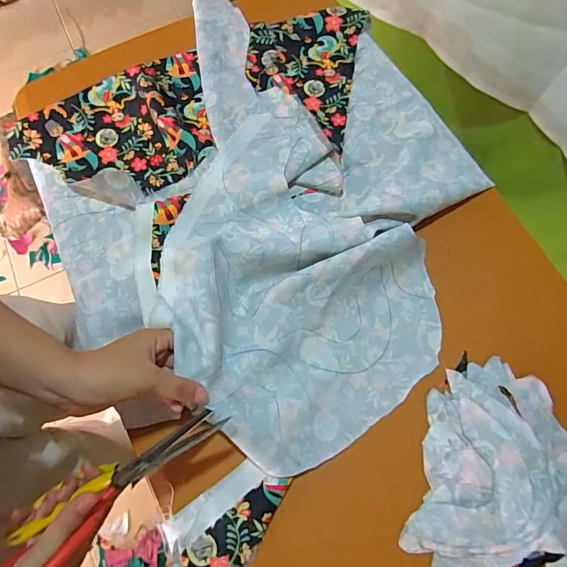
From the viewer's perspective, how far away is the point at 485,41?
588 millimetres

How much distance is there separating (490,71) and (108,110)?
1.813 feet

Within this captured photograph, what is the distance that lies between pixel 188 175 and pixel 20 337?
0.812 feet

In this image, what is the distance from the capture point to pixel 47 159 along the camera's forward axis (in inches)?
19.00

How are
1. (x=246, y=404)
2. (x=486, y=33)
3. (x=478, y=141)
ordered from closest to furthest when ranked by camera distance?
(x=246, y=404), (x=486, y=33), (x=478, y=141)

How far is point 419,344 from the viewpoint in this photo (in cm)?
46.3

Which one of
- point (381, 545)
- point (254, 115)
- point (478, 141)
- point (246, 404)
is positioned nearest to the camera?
point (246, 404)

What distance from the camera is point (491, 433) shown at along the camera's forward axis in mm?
429

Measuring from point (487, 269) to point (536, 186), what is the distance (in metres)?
0.307

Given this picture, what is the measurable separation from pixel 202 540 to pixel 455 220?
1.379ft

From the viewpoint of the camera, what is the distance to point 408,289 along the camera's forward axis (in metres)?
0.474

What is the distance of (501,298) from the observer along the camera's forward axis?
49.5 cm

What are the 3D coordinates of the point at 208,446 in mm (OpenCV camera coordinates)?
(-76, 157, 426)

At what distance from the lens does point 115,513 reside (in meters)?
1.016

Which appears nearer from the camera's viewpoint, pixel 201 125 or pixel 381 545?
pixel 381 545

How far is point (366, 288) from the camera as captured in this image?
1.519 feet

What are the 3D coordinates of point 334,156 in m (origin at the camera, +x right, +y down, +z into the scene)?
(0.059, -0.154, 0.491)

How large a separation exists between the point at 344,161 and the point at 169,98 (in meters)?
0.237

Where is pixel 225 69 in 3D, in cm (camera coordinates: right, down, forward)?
(-7.6, -28.0, 51.5)

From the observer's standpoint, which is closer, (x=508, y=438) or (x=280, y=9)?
(x=508, y=438)

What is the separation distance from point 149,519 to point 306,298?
2.809ft

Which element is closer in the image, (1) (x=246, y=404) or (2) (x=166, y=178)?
(1) (x=246, y=404)

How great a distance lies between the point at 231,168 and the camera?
0.458m
